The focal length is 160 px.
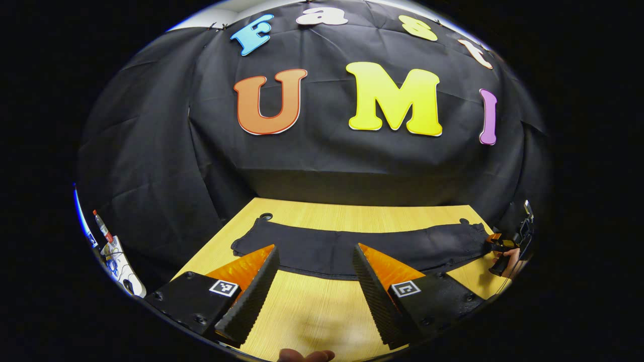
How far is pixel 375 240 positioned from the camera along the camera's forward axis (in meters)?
0.463

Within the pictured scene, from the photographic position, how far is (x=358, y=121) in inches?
19.61

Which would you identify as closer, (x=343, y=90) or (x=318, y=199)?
(x=343, y=90)

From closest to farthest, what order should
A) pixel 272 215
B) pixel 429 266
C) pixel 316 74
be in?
pixel 429 266
pixel 316 74
pixel 272 215

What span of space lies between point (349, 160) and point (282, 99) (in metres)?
0.359

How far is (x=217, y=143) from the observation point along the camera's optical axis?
62.0 centimetres

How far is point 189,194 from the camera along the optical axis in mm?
655

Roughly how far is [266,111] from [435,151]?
670 millimetres

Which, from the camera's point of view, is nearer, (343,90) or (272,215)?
(343,90)

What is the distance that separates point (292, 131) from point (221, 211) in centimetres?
68.8

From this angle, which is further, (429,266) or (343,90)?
(343,90)

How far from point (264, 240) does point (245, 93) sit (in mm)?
633

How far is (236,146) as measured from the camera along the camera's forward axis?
614mm

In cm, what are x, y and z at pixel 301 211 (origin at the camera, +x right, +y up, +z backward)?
(-8.2, -12.8, -65.9)

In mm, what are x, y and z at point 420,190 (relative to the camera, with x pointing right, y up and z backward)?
(417, -31, -582)

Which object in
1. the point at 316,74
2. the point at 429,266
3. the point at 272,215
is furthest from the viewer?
the point at 272,215

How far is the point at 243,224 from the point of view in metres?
0.558

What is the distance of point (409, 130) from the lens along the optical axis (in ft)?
1.564

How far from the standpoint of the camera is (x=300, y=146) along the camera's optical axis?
22.63 inches

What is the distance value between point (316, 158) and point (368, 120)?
0.803 feet

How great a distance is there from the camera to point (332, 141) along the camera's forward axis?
0.548 metres

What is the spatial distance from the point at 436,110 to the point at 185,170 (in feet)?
3.821

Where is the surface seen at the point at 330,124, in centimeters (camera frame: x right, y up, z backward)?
(3.5, 23.5, -52.1)
